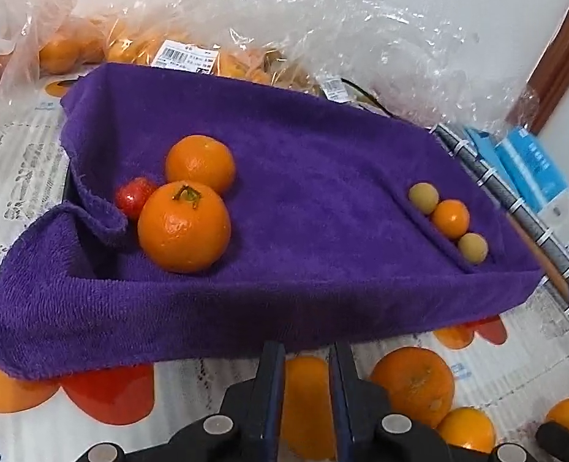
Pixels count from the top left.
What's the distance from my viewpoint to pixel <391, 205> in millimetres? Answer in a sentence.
Pixel <391, 205> lies at roughly 292 mm from the camera.
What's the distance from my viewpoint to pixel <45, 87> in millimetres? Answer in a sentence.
Pixel <45, 87> lies at roughly 253 mm from the camera.
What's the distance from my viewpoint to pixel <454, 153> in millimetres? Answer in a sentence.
Pixel <454, 153> lies at roughly 366 mm from the camera.
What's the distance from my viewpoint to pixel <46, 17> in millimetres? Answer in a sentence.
Pixel <46, 17> lies at roughly 235 mm from the camera.
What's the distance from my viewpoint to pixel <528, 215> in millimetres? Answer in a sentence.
Pixel <528, 215> lies at roughly 315 mm from the camera.
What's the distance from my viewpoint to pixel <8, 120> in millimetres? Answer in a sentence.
Pixel <8, 120> lies at roughly 212 mm from the camera.
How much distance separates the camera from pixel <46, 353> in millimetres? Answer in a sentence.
The depth at pixel <46, 353> is 115 mm.
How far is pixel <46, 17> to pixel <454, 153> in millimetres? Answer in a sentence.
The vector from pixel <46, 17> to pixel <454, 153> has a length of 418 mm.
